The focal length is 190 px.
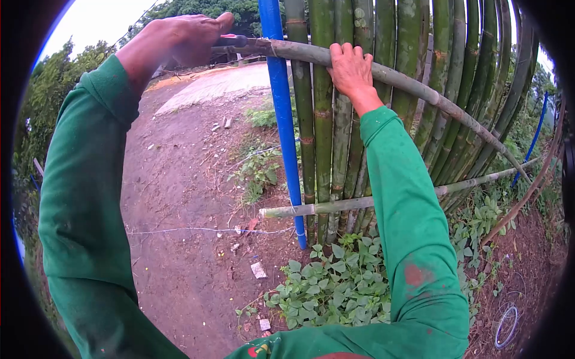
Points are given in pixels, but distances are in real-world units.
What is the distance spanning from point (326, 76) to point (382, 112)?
0.682ft

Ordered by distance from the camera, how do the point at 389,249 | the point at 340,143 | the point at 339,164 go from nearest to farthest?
the point at 389,249, the point at 340,143, the point at 339,164

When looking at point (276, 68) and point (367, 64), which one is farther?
point (276, 68)

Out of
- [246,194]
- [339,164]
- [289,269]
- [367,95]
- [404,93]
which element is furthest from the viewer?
[246,194]

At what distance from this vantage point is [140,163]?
201.4cm

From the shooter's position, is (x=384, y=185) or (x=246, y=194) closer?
(x=384, y=185)

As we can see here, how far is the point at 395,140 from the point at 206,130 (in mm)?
2643

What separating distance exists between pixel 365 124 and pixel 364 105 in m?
0.040

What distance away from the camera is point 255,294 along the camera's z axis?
112.9 centimetres

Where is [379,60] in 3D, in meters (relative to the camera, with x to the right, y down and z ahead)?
(0.206, -0.288, 0.337)

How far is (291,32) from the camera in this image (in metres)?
0.308

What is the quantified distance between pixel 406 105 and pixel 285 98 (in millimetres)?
353

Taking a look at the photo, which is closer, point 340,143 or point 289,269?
point 340,143

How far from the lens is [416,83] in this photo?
0.330 m

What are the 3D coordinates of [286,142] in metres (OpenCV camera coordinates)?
(-0.021, -0.115, 0.560)

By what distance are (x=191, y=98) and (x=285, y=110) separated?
3912mm

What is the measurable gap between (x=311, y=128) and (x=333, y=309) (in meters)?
0.930

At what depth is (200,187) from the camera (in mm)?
1741

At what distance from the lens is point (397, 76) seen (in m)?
0.327

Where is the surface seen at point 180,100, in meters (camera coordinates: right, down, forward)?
(-2.536, -1.806, 3.318)

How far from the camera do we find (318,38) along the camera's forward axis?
31.3 cm

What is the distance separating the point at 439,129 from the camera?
0.513 metres

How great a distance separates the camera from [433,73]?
0.348 meters
